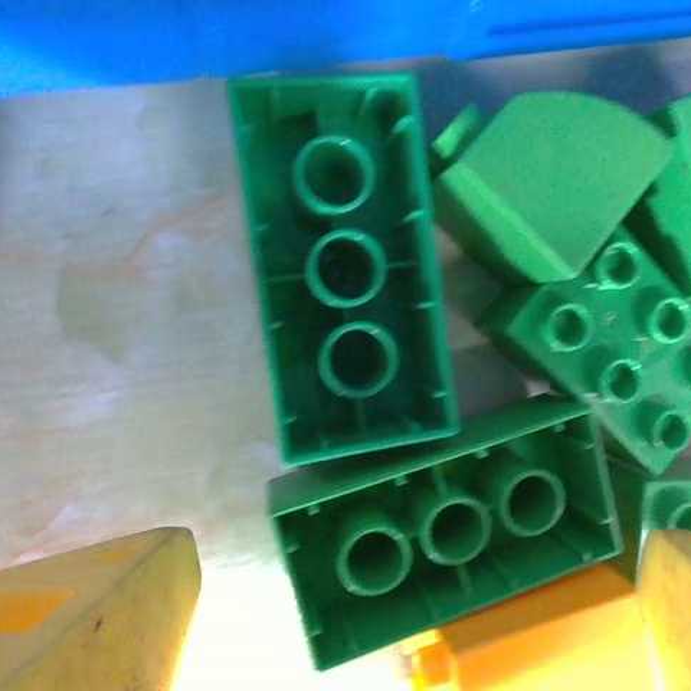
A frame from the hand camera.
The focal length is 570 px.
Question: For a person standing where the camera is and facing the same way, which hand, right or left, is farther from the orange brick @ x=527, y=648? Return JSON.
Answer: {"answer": "left"}

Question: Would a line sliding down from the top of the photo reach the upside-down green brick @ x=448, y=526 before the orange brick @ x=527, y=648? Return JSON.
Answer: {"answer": "yes"}

